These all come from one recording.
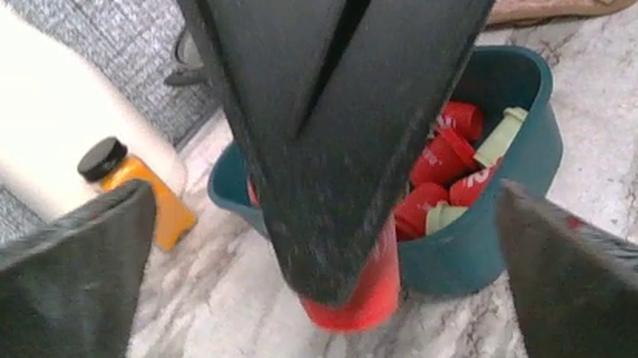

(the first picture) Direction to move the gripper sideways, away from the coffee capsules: left.
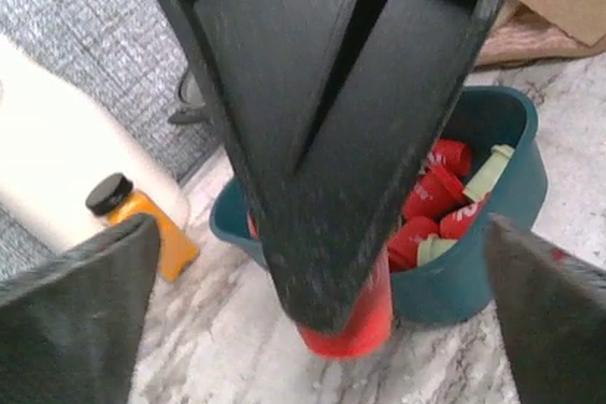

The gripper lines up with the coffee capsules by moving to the right.
